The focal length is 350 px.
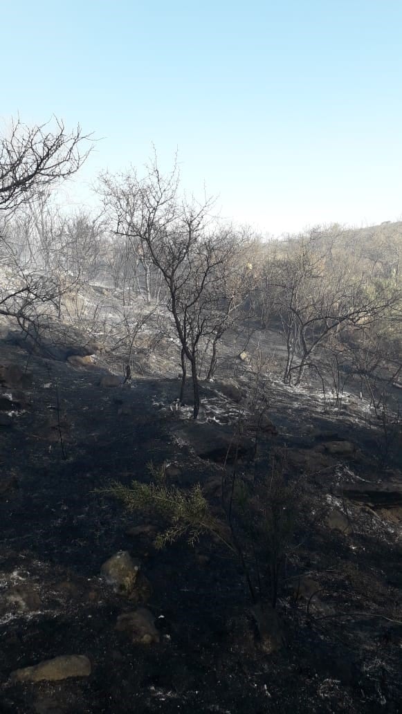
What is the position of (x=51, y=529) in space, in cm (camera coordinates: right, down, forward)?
(-170, 197, 404)

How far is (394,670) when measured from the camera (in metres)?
2.64

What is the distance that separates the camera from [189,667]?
8.41 ft

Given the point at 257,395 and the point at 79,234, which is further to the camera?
the point at 79,234

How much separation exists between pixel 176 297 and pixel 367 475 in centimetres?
452

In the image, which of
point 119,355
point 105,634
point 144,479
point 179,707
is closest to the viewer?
point 179,707

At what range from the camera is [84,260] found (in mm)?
22281

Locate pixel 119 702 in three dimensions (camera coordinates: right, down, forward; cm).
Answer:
(-52, 221, 226)

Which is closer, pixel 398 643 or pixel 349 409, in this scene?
pixel 398 643

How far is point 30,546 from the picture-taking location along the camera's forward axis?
3686mm

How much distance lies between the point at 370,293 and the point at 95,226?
1736 centimetres

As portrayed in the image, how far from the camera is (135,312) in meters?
17.8

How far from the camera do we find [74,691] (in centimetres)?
228

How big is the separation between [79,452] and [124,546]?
235cm

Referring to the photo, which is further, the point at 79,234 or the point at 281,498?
the point at 79,234

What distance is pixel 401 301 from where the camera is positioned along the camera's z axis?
15391 millimetres

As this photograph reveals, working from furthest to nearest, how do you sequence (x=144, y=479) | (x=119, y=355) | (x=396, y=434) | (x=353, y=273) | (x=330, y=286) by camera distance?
(x=353, y=273), (x=330, y=286), (x=119, y=355), (x=396, y=434), (x=144, y=479)

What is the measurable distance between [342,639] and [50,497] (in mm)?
3613

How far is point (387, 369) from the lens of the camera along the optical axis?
1382 cm

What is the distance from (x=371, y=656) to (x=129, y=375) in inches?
292

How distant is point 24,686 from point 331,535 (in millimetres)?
3496

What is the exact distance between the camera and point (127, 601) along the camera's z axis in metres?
3.09

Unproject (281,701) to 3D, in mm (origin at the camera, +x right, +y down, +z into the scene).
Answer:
(542, 2311, 2373)
